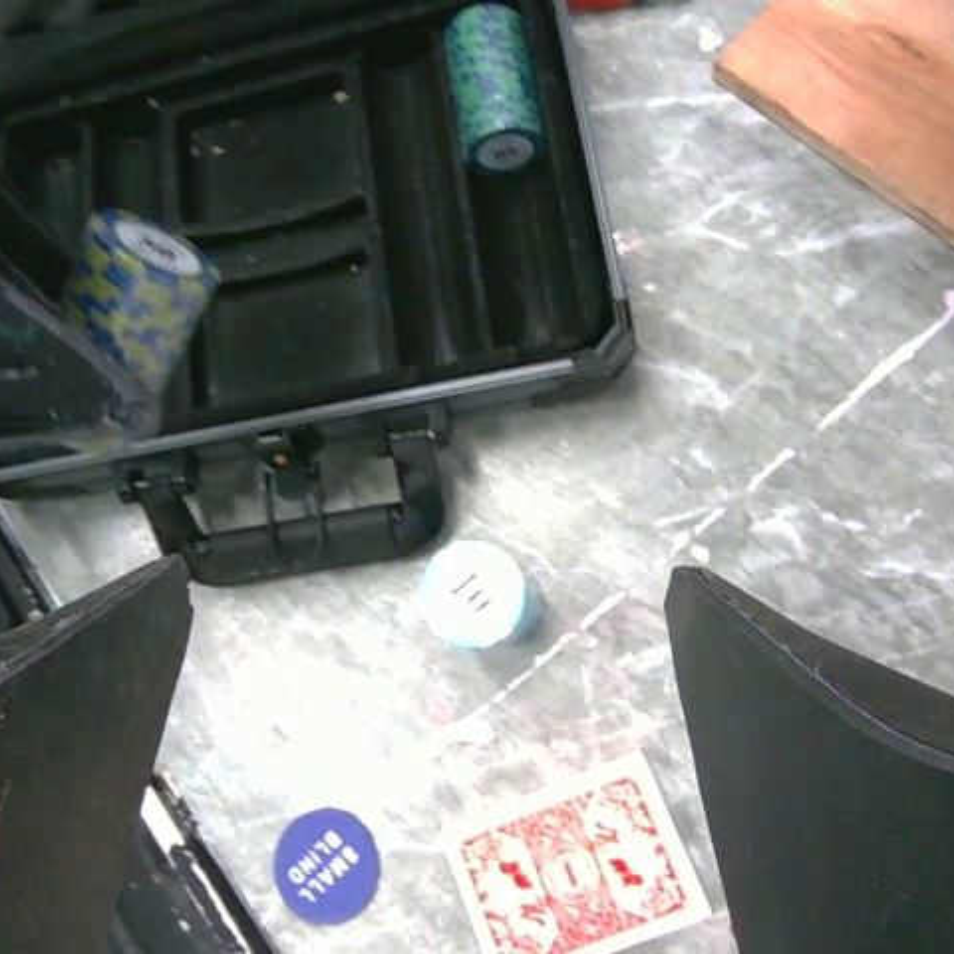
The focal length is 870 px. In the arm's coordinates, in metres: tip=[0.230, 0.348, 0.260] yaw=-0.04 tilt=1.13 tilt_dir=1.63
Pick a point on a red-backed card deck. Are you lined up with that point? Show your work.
Red-backed card deck: at (573, 869)
Where the gripper would land, going straight down: (561, 652)
Error right in the image ≈ 0.003 m
Error up in the image ≈ -0.087 m
Image right, in the arm's axes = (cos(yaw), sin(yaw)) = (cos(-0.04), sin(-0.04)) = (0.999, -0.040)
Image up, in the arm's axes = (-sin(yaw), cos(yaw)) = (0.040, 0.999)
Move = error right × image right + error up × image up = 0.003 × (0.999, -0.040) + (-0.087) × (0.040, 0.999) = (0.000, -0.087) m
New position = tip + move = (0.230, 0.348) + (0.000, -0.087) = (0.230, 0.261) m
Distance to move = √(0.000² + (-0.087)²) = 0.087 m
Lined up (within 0.02 m)? 0.087 ≥ 0.02, so no
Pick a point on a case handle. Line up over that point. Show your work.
Case handle: at (326, 541)
Where the gripper would land, going straight down: (561, 652)
Error right in the image ≈ -0.102 m
Error up in the image ≈ 0.049 m
Image right, in the arm's axes = (cos(yaw), sin(yaw)) = (cos(-0.04), sin(-0.04)) = (0.999, -0.040)
Image up, in the arm's axes = (-sin(yaw), cos(yaw)) = (0.040, 0.999)
Move = error right × image right + error up × image up = -0.102 × (0.999, -0.040) + 0.049 × (0.040, 0.999) = (-0.100, 0.053) m
New position = tip + move = (0.230, 0.348) + (-0.100, 0.053) = (0.130, 0.401) m
Distance to move = √((-0.100)² + 0.053²) = 0.113 m
Lined up before the move (within 0.02 m)? 0.113 ≥ 0.02, so no
